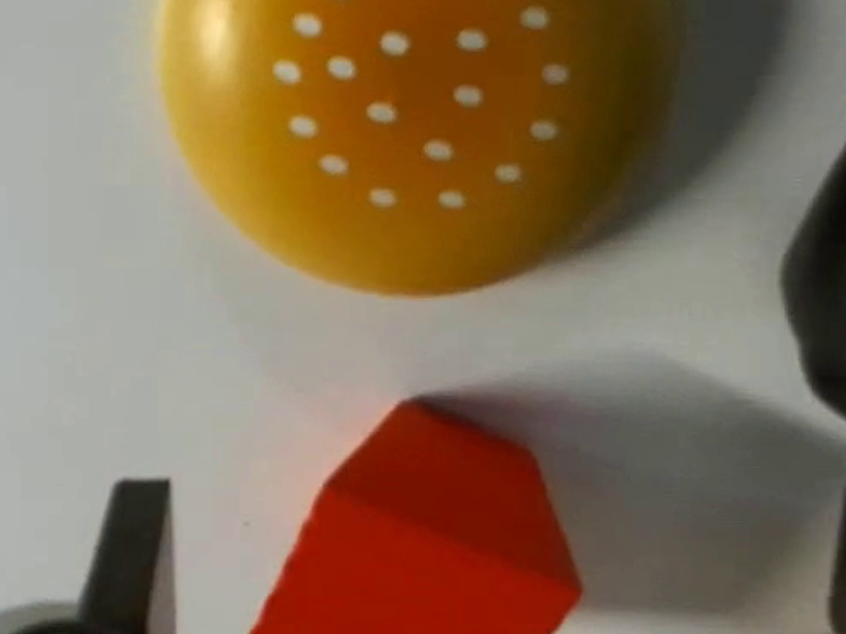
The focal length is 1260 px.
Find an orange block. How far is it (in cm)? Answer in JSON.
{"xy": [423, 600], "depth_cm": 18.1}
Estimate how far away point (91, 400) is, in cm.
22.8
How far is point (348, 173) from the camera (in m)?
0.169
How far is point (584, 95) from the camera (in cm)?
16.0
